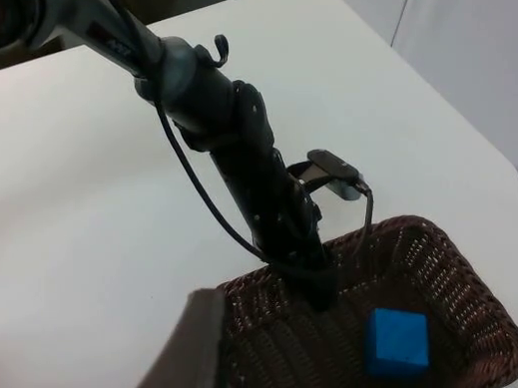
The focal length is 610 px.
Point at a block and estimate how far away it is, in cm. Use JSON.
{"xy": [396, 341], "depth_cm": 59.6}
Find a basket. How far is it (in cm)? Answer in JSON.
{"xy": [456, 258], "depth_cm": 65.6}
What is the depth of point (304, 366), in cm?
63.5
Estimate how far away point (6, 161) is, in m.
0.80
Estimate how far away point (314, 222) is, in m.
0.57
